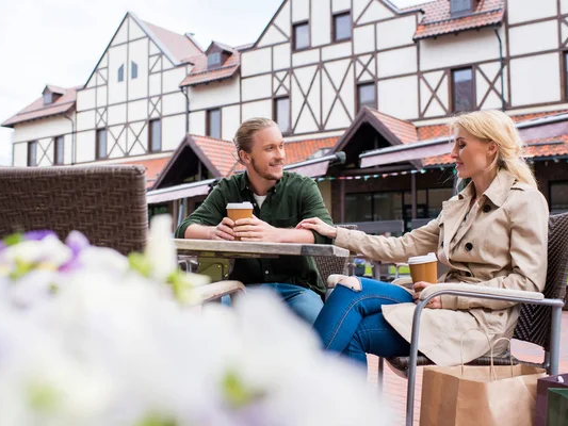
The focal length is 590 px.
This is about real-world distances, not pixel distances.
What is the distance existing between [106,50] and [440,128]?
1562cm

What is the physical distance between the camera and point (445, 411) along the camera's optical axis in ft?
6.90

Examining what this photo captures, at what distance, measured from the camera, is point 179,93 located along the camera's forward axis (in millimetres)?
22987

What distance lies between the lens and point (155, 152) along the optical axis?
23.4 meters

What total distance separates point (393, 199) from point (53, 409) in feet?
58.6

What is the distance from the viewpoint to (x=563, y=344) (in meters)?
6.01

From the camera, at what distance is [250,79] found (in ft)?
68.2

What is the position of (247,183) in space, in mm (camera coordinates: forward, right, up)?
(3244, -199, 161)

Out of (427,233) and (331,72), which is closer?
(427,233)

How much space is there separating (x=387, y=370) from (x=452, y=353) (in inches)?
118

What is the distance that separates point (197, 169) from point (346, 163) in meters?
5.80

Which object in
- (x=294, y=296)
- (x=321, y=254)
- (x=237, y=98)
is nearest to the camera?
(x=321, y=254)

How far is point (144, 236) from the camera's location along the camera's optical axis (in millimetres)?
1371

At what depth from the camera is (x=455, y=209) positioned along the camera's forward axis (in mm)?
2769

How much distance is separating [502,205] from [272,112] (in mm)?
18007

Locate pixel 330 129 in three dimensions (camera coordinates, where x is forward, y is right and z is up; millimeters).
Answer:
(18760, 1495, 2665)

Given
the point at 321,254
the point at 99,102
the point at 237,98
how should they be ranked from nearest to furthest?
the point at 321,254 → the point at 237,98 → the point at 99,102

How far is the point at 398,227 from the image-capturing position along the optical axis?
10.9 m

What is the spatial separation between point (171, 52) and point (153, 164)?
16.4 feet

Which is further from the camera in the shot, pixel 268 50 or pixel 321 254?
pixel 268 50

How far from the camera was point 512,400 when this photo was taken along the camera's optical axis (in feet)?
6.75

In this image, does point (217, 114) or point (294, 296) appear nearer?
point (294, 296)

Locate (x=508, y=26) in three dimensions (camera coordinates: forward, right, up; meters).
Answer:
(16.22, 6.22, 5.17)
